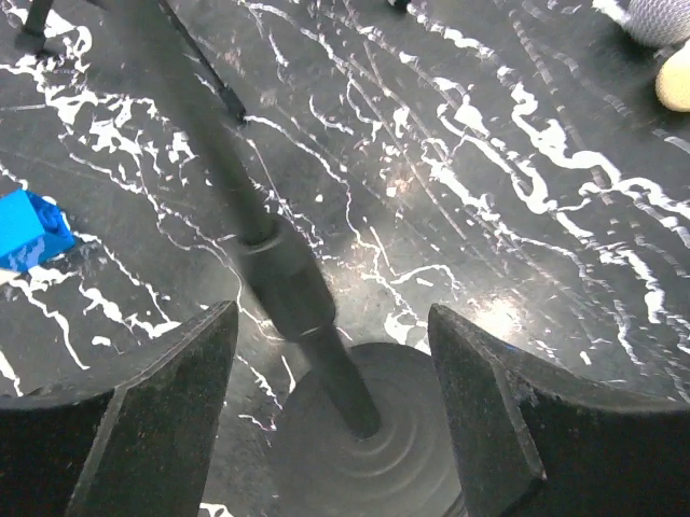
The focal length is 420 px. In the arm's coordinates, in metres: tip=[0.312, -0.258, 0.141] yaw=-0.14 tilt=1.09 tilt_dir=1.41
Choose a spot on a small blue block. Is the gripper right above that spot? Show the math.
Small blue block: at (35, 232)
Spot straight below the gripper: (325, 331)
Error right in the image ≈ -0.171 m
Error up in the image ≈ 0.053 m
Image right, in the arm's axes = (cos(yaw), sin(yaw)) = (cos(-0.14), sin(-0.14)) = (0.990, -0.140)
Image up, in the arm's axes = (-sin(yaw), cos(yaw)) = (0.140, 0.990)
Move = error right · image right + error up · image up = -0.171 · (0.990, -0.140) + 0.053 · (0.140, 0.990) = (-0.162, 0.076) m
Target = tip + move = (0.312, -0.258) + (-0.162, 0.076) = (0.150, -0.182) m
Length of the move = √((-0.162)² + 0.076²) = 0.179 m
Lined up (within 0.02 m)? 0.179 ≥ 0.02, so no
